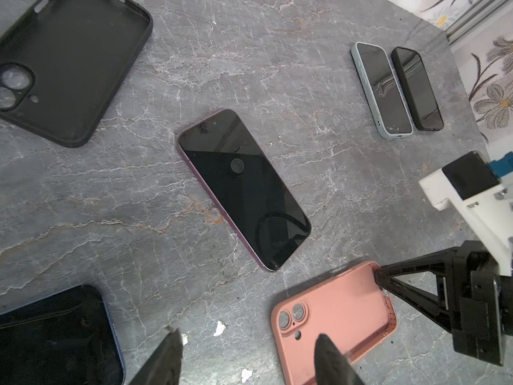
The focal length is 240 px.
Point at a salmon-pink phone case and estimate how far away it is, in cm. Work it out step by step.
Location: (347, 311)
Opposite edges: (313, 287), (351, 362)
Size in the image = √((351 - 313)² + (362 - 287)²) = 84 px
Physical size ≈ 7.9 cm
Depth = focal length · physical size / size in the image = 240 · 7.9 / 84 = 22.6 cm
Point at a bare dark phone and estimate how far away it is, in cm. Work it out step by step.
Location: (406, 59)
Opposite edges: (402, 47), (431, 130)
Size in the image = √((431 - 402)² + (130 - 47)²) = 88 px
Physical size ≈ 15.3 cm
Depth = focal length · physical size / size in the image = 240 · 15.3 / 88 = 41.7 cm
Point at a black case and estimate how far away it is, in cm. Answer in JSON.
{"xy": [74, 43], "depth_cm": 19.7}
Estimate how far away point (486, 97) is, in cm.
57.0
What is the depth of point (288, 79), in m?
0.297
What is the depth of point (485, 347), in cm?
17.7
